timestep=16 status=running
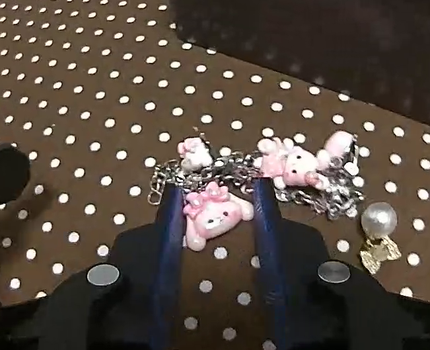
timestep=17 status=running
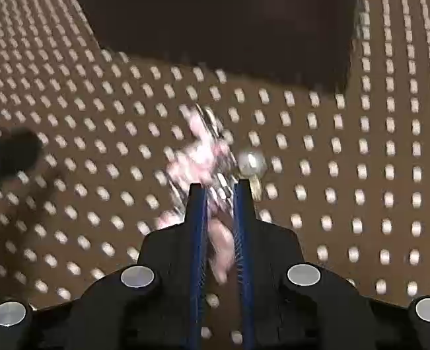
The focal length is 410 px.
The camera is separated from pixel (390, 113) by 17.4 centimeters.
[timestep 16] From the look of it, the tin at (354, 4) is 11.6 centimeters from the camera.
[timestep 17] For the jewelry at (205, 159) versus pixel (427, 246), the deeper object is the jewelry at (205, 159).
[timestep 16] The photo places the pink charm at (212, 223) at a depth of 12.6 centimeters.
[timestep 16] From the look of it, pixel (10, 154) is 11.1 centimeters from the camera.
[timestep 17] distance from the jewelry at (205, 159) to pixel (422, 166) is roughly 9.4 centimeters
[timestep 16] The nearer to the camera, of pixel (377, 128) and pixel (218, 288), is pixel (218, 288).
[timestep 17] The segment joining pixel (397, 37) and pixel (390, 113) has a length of 5.3 centimeters.
